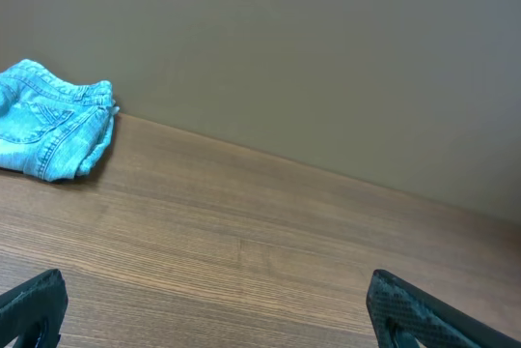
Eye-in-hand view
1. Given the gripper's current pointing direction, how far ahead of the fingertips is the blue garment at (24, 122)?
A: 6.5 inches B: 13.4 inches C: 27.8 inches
B
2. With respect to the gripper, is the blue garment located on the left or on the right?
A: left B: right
A
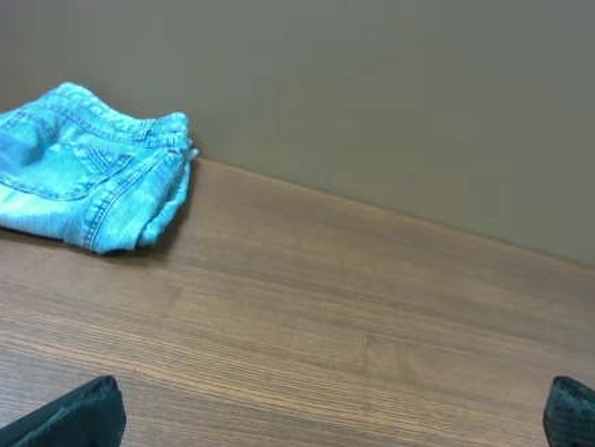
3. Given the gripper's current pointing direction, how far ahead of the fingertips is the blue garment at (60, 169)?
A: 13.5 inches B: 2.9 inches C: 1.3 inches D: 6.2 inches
A
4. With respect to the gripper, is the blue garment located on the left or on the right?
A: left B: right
A
